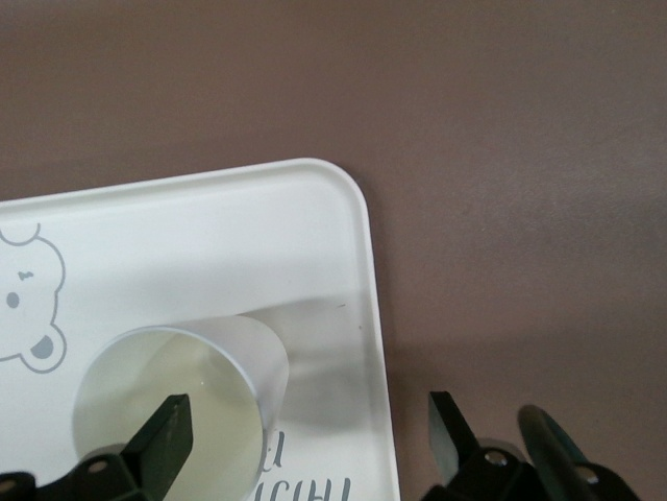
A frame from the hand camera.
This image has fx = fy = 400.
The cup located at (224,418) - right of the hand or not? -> No.
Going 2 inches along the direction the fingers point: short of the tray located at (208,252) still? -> Yes.
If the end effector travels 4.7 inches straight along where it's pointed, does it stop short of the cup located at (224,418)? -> No.
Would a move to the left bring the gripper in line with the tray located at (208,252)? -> Yes.
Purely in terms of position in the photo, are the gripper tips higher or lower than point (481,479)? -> Higher.
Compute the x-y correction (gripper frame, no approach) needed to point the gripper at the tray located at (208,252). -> Left: 2.4 inches; up: 2.0 inches.
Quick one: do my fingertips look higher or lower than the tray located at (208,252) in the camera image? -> Lower.
